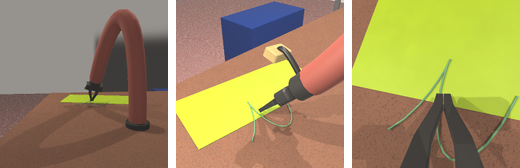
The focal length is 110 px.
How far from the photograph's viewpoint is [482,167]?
7.2cm

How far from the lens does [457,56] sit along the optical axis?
0.184 meters

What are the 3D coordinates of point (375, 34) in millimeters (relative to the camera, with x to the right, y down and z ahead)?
(-122, -101, 237)

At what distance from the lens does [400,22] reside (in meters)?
0.229

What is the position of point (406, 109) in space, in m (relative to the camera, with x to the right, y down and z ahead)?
(-0.047, 0.042, 0.186)

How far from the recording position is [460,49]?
0.185 m

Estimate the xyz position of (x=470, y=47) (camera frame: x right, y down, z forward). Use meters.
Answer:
(0.058, -0.061, 0.182)

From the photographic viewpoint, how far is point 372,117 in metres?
0.197

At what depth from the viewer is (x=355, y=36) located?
25.2 centimetres

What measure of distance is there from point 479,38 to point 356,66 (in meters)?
0.237

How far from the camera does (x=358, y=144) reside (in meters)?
0.193

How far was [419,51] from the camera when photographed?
20.3cm

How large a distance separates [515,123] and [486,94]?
0.170 feet

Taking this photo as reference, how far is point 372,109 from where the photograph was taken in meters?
0.201
